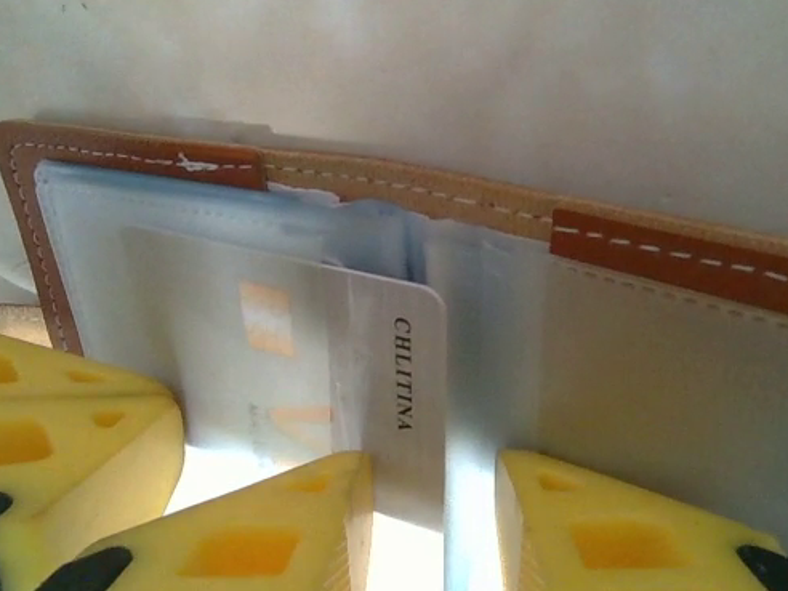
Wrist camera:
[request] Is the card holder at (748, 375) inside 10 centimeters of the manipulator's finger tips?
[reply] yes
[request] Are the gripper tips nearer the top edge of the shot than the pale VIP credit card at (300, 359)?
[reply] No.
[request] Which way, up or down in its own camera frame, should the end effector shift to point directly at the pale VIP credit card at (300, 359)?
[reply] Move the hand up.
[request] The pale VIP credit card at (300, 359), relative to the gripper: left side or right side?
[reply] The pale VIP credit card at (300, 359)? left.
